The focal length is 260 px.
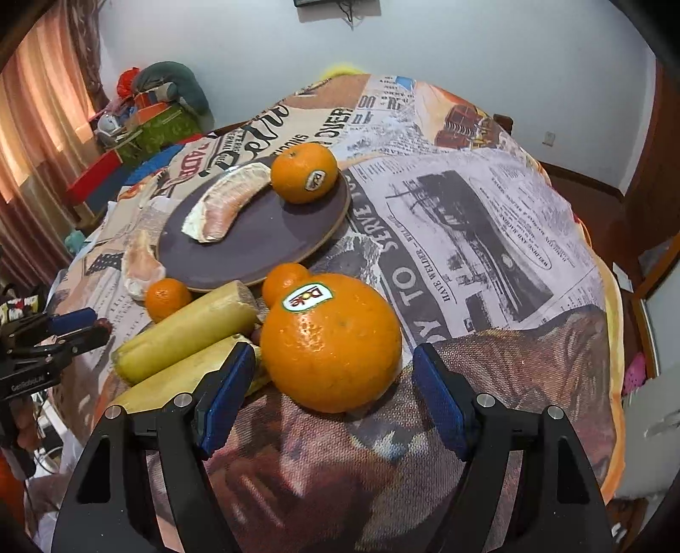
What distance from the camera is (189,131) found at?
4.260 ft

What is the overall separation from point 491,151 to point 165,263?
16.95 inches

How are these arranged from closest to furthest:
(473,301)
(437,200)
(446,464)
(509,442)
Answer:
(509,442) < (446,464) < (473,301) < (437,200)

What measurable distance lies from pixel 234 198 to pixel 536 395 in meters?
0.304

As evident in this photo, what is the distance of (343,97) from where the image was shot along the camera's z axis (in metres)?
0.454

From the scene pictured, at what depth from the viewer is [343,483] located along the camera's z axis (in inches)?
3.81

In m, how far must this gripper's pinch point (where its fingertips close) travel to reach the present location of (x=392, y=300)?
0.054

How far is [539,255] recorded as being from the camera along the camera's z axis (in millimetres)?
184

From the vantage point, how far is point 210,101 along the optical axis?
1262 mm

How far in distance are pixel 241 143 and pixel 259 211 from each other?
245 millimetres

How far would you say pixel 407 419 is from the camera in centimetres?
11.6

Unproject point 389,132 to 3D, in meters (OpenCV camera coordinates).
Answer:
(0.088, -0.234, 0.356)

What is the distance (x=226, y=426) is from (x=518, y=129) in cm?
176.2

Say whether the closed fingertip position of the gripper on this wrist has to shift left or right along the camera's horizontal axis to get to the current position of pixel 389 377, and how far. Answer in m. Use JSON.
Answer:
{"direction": "right", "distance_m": 0.024}

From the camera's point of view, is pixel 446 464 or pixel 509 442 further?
pixel 446 464

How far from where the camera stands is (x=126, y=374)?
120 mm

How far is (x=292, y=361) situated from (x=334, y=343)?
18 mm

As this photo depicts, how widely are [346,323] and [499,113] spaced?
1623 millimetres

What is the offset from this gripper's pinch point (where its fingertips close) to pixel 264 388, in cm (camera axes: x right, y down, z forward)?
(-3.9, 2.2, 0.5)

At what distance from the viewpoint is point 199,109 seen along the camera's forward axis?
4.077 feet

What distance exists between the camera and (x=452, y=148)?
0.988ft

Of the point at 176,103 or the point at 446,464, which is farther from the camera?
the point at 176,103

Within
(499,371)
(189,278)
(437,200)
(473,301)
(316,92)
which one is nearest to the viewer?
(499,371)

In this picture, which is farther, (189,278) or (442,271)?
(189,278)

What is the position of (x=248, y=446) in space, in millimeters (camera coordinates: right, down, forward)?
(-44, 85, 112)

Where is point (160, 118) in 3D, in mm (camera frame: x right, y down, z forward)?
(-1006, -964, 1070)

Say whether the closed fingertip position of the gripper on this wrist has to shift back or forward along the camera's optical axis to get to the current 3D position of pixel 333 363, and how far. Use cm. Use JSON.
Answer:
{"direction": "back", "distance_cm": 3.0}
